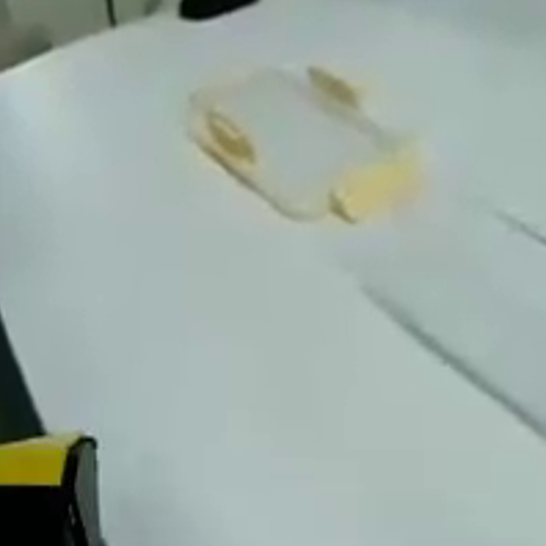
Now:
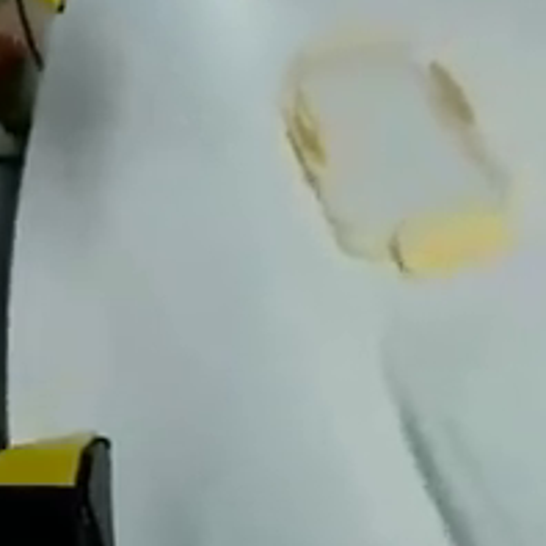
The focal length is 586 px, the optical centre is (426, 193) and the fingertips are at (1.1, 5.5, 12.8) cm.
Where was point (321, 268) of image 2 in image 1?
[272, 236]
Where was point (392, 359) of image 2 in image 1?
[365, 280]
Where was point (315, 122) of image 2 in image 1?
[238, 131]
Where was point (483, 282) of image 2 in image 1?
[412, 210]
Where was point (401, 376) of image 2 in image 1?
[377, 289]
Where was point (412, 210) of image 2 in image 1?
[337, 176]
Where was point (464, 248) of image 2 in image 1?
[390, 192]
